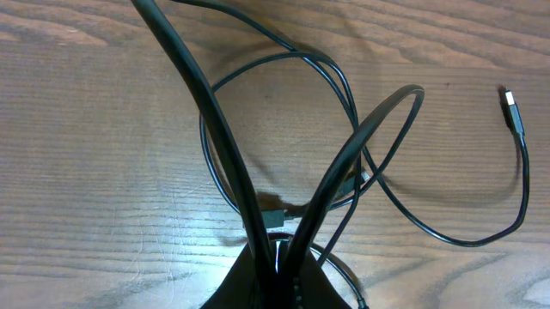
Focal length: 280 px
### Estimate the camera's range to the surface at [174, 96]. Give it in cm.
22 centimetres

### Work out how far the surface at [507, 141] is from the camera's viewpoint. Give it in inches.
10 inches

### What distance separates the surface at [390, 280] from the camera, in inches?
10 inches

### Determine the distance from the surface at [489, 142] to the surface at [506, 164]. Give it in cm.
3 centimetres

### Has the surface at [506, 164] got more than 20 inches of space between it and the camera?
No

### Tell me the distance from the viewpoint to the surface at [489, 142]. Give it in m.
0.26 metres

